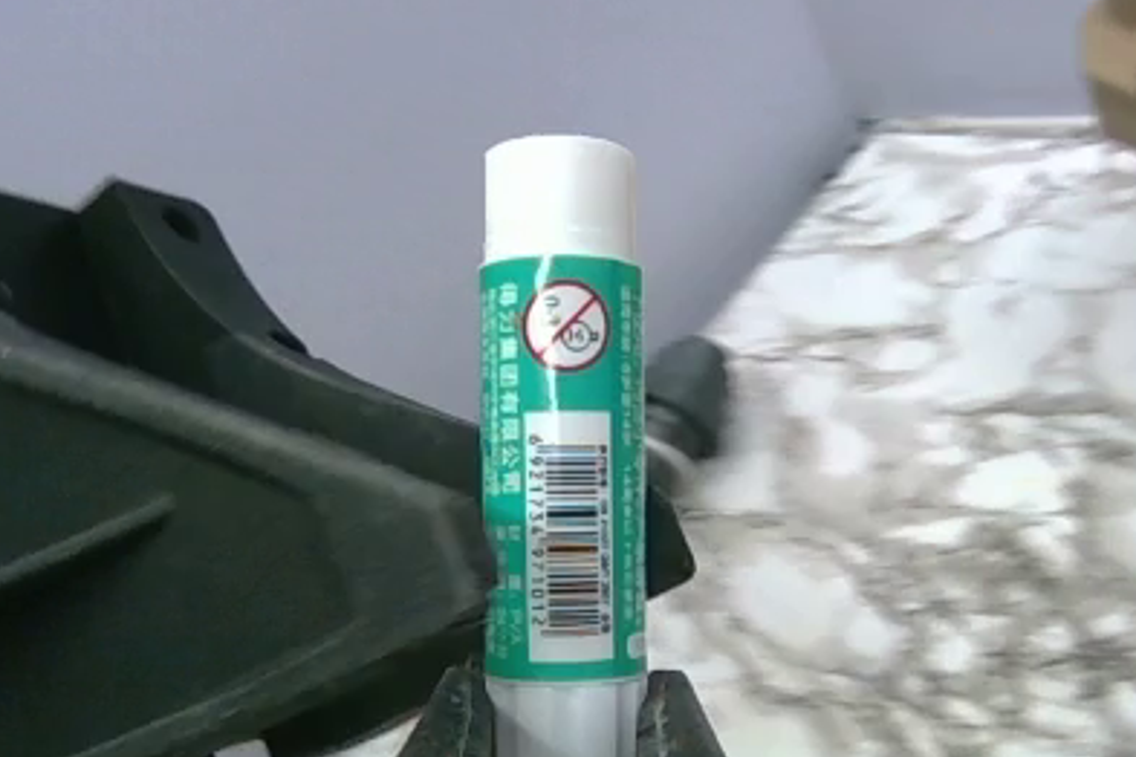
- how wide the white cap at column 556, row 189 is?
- ~1.6 cm
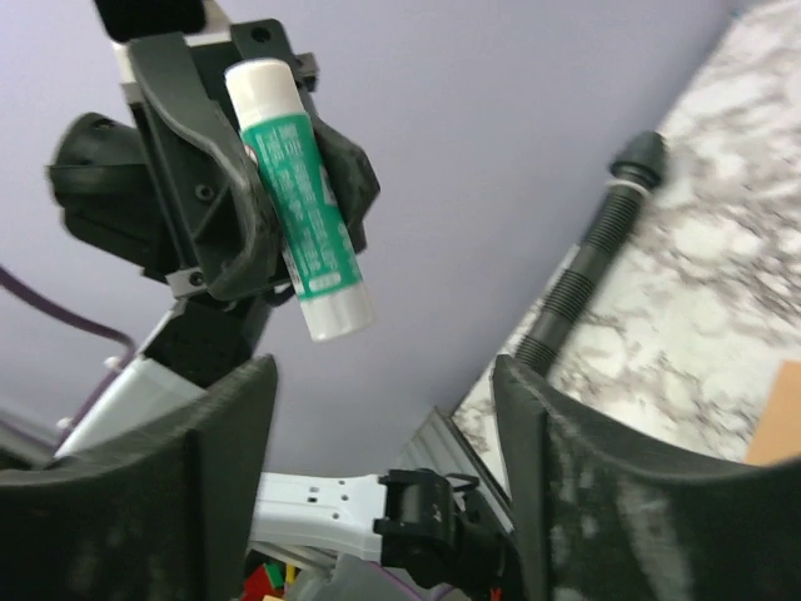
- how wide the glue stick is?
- ~1.5 cm
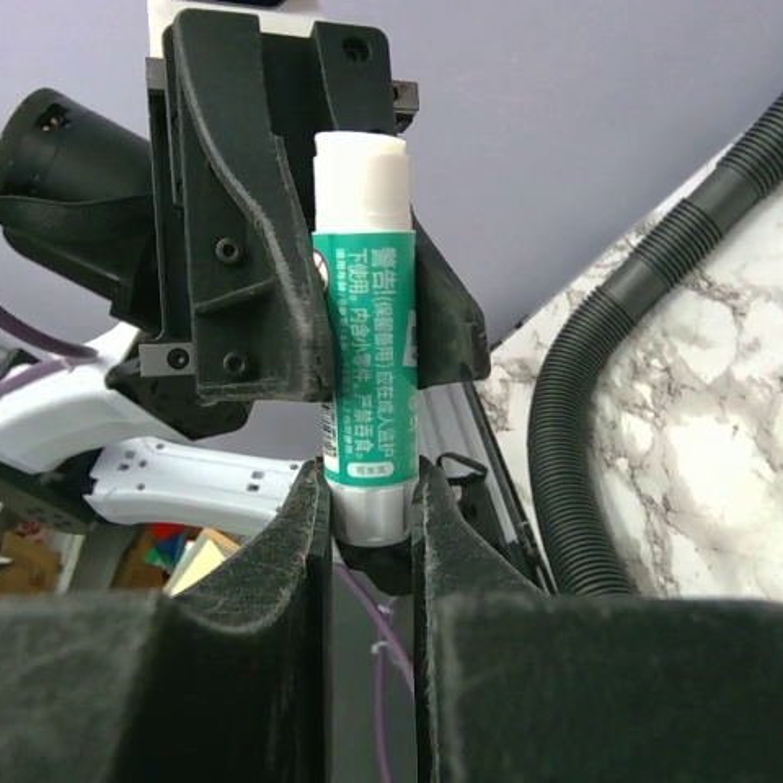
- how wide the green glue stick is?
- ~1.4 cm
